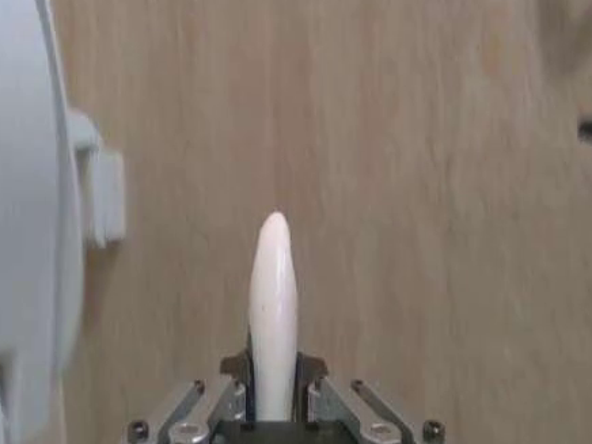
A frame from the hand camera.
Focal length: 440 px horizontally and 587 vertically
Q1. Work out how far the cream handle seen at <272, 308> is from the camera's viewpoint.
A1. 0.191 m

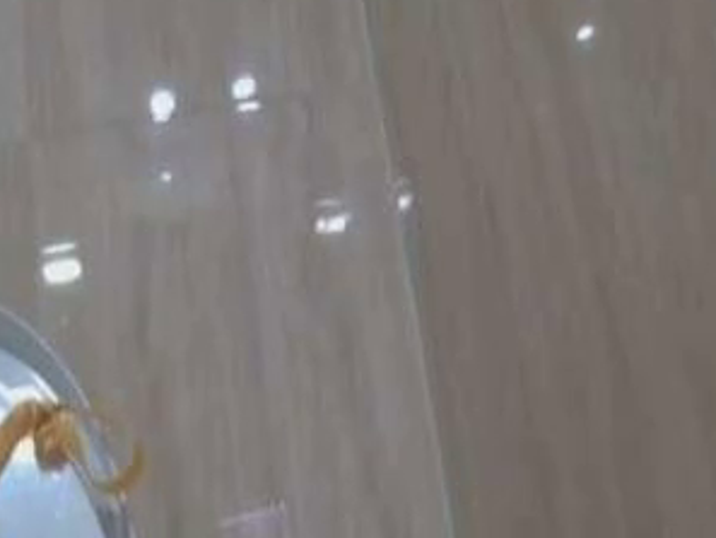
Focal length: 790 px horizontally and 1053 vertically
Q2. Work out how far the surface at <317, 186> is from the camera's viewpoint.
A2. 0.901 m

